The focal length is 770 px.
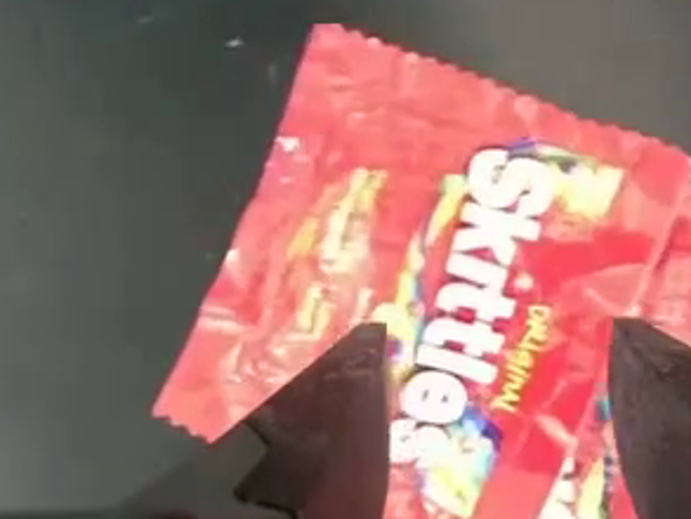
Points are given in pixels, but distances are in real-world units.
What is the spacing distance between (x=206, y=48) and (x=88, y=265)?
0.163 feet

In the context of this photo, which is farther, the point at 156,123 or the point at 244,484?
the point at 156,123

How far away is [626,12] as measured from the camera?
0.141 meters

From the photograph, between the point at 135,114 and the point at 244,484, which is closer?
the point at 244,484

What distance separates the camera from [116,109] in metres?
0.159

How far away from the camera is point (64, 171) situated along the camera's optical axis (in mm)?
161

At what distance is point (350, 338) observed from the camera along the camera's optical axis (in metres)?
0.099

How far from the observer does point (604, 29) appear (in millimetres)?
142

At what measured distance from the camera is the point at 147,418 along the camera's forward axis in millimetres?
156

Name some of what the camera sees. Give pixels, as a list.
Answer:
- red candy packet [449,298]

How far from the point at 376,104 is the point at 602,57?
0.147 ft

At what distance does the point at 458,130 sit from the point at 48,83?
8.6 cm

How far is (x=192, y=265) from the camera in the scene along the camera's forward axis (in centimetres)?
15.5

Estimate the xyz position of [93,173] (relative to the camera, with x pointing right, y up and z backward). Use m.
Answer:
(-0.051, 0.018, -0.160)

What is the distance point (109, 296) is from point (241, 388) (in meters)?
0.036

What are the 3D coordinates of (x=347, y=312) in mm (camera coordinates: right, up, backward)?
(1, -9, -133)

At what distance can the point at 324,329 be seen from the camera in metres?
0.135
